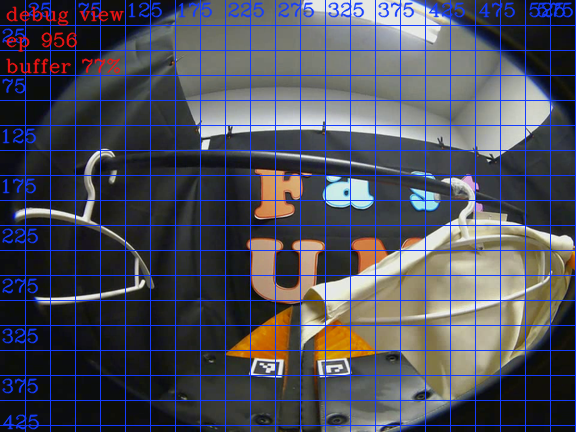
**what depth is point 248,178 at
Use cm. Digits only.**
92.3

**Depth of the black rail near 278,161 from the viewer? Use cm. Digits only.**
16.4

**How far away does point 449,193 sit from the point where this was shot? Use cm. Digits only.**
18.5

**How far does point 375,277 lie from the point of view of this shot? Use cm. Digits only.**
13.3

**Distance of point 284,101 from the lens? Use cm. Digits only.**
147.6

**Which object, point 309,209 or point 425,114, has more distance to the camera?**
point 425,114

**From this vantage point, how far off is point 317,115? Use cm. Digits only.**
139.5

